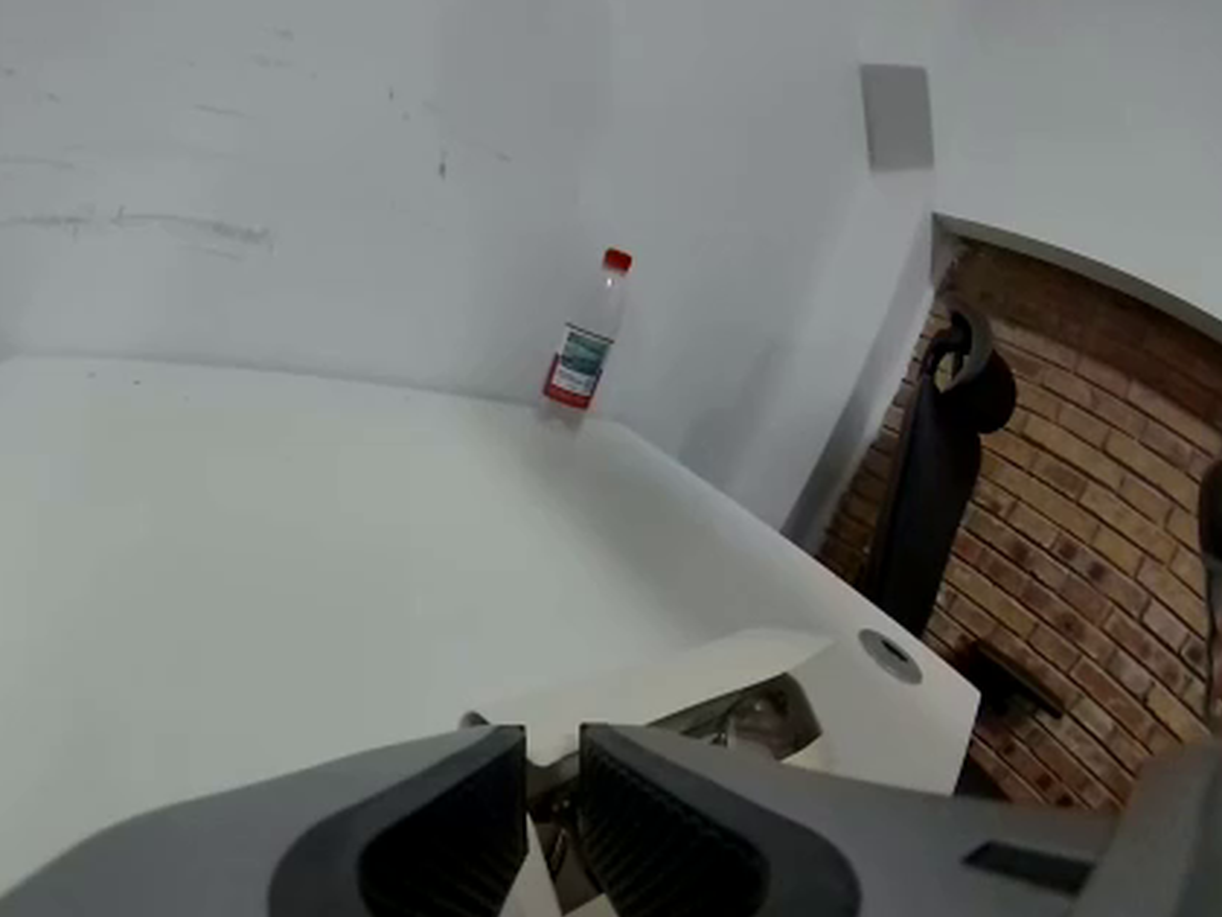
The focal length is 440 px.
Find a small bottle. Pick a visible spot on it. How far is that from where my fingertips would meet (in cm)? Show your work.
Where the fingertips would meet: at (579, 704), depth ≈ 11.0 cm
Small bottle: at (586, 347), depth ≈ 51.4 cm
Ahead = object depth − fingertip depth = 51.4 − 11.0 = 40.4 cm
Right of the fingertips ≈ 3.7 cm
Down from the fingertips ≈ -24.2 cm
Distance = √(ahead² + right² + down²) = √(40.4² + 3.7² + (-24.2)²) = 47.2 cm
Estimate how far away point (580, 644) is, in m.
0.234
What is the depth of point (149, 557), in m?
0.178
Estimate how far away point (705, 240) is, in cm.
64.0
